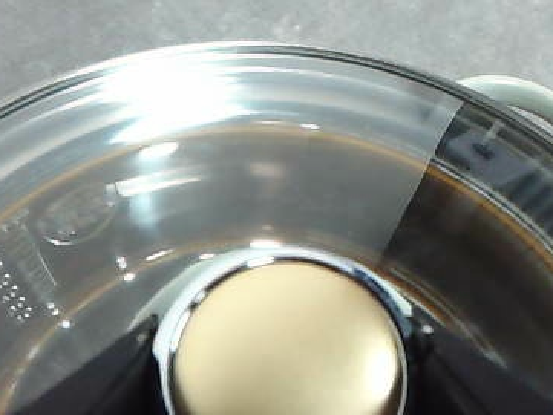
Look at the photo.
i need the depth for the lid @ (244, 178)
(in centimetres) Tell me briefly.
Its depth is about 23 cm.

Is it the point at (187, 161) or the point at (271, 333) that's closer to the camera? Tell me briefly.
It's the point at (271, 333).

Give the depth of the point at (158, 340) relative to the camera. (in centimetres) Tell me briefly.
12 cm, roughly.

